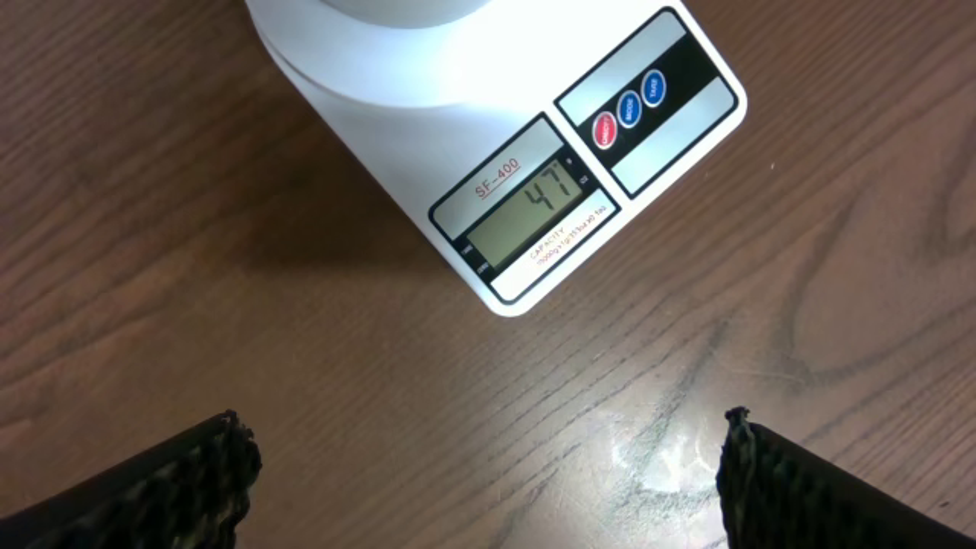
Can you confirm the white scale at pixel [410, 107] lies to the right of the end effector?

No.

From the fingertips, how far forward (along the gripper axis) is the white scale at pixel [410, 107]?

The white scale at pixel [410, 107]: 5.6 in.

